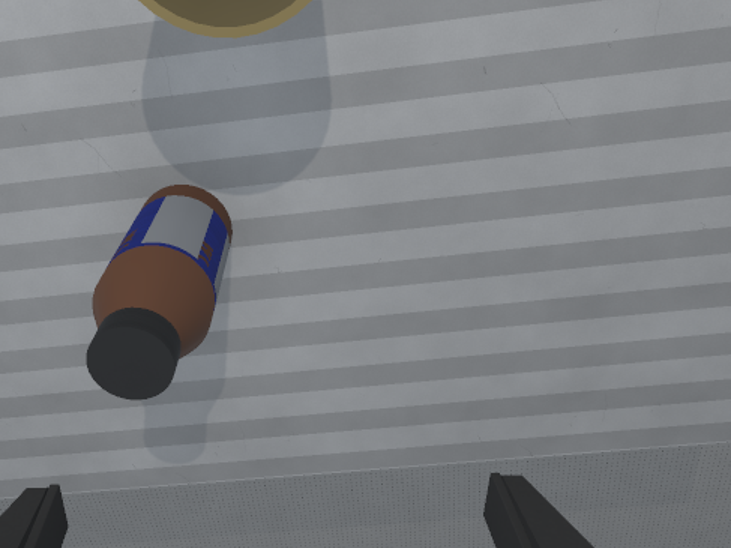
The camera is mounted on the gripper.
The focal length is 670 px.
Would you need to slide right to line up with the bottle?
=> No.
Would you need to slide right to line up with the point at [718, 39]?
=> Yes.
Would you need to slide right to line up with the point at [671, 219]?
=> Yes.
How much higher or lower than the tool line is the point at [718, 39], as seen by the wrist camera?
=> Offset is 0.063 meters up.
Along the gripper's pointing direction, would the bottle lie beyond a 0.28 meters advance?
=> No.
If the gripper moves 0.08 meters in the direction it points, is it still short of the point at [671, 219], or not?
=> Yes.
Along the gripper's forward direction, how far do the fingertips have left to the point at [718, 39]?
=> Around 0.195 meters forward.
